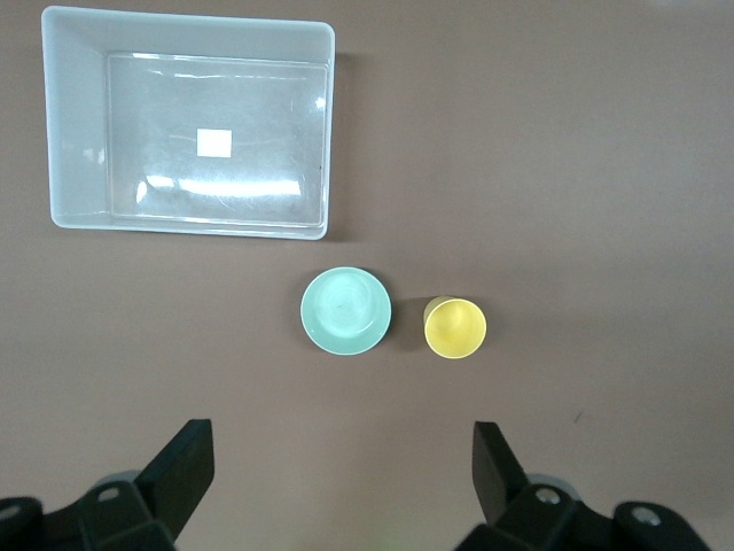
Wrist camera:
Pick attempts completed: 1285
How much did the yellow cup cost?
I can't tell its price from the photo.

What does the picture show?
A clear plastic bin, a mint-green bowl and a yellow cup sit on a plain brownish surface, with two black gripper fingers at the bottom edge.

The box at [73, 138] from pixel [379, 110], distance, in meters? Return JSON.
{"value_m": 0.383}

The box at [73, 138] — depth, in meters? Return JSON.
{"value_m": 0.540}

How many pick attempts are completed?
1285 pick attempts

